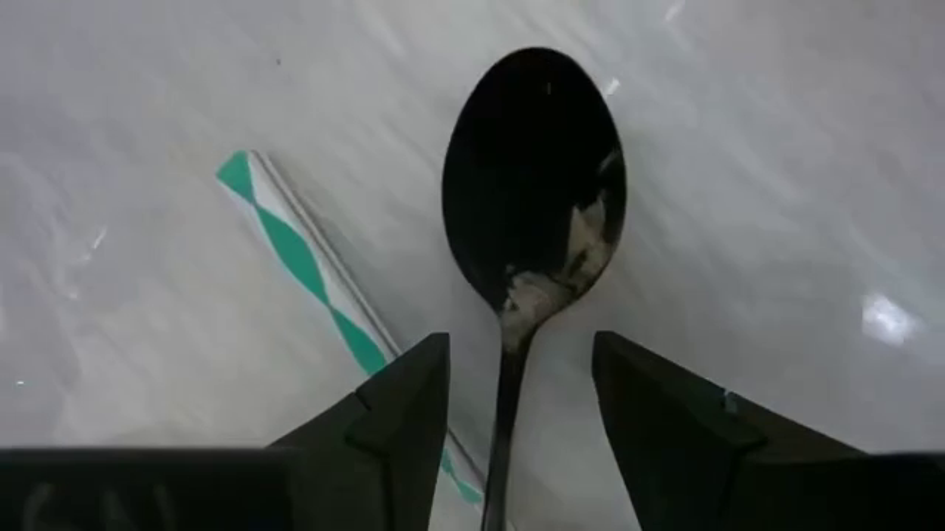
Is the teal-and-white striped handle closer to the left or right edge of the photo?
left
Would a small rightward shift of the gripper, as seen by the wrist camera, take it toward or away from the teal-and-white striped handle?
away from
